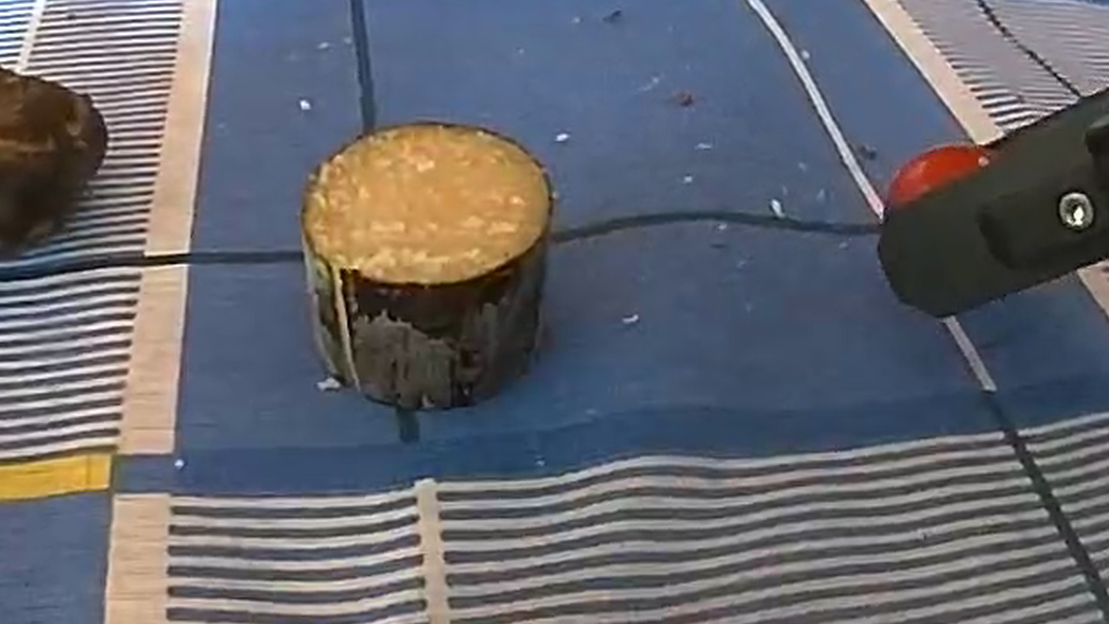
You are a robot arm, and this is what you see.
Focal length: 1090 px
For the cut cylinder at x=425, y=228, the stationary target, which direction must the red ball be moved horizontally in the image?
left
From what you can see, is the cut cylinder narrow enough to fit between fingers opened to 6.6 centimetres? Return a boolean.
true
